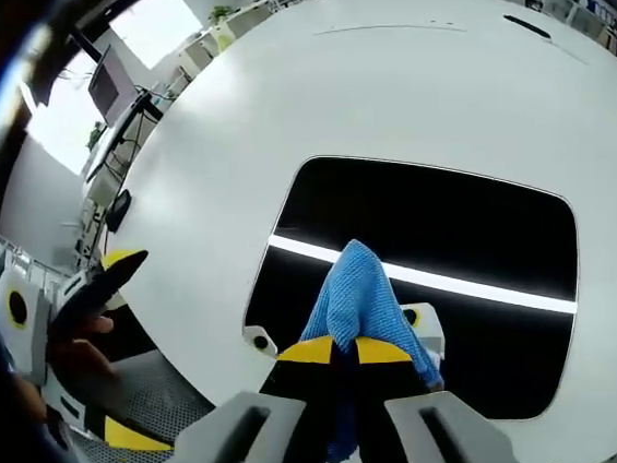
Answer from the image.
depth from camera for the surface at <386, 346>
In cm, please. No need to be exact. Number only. 9
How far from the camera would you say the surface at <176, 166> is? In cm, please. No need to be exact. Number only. 32
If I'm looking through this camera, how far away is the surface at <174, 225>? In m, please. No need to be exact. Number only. 0.25
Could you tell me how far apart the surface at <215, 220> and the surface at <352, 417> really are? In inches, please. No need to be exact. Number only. 8
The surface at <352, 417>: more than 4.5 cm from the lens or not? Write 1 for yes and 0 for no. 1
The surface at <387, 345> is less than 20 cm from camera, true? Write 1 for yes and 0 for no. 1
